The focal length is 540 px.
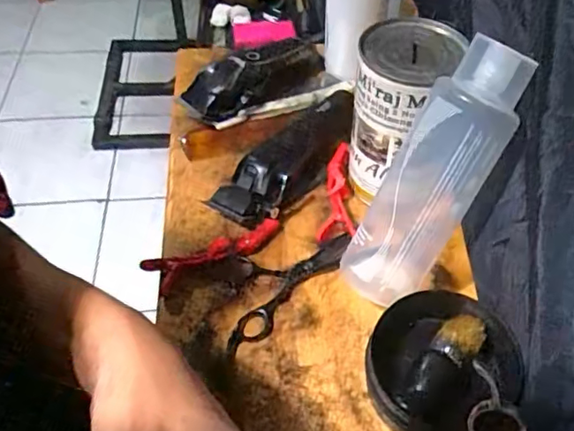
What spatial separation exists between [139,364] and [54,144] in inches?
69.64

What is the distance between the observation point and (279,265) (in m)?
0.445

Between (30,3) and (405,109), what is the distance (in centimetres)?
246.7

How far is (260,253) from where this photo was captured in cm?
45.6

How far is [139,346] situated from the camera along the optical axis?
0.275 m

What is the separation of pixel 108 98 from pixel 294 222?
5.416ft

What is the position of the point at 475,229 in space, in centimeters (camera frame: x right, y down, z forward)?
(14.3, 1.0, 39.9)

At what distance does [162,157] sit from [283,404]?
5.095 feet

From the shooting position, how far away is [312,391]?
378mm

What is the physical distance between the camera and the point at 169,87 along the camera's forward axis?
2.040 metres

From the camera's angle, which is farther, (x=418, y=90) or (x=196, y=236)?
(x=196, y=236)

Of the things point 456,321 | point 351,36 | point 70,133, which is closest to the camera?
point 456,321

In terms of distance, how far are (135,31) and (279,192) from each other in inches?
83.51

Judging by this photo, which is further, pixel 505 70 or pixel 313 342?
pixel 313 342

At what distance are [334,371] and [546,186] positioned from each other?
0.197 meters

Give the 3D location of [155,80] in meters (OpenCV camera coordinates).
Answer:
(-0.475, -0.496, 2.082)

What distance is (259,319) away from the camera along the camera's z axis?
0.411m

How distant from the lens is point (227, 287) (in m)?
0.433

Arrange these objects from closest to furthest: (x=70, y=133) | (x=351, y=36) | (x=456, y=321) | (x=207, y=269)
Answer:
(x=456, y=321)
(x=207, y=269)
(x=351, y=36)
(x=70, y=133)

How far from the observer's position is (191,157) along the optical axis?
20.87 inches

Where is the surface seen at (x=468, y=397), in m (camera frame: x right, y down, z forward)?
(0.122, 0.122, 0.353)

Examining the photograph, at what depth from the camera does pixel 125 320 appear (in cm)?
29.0
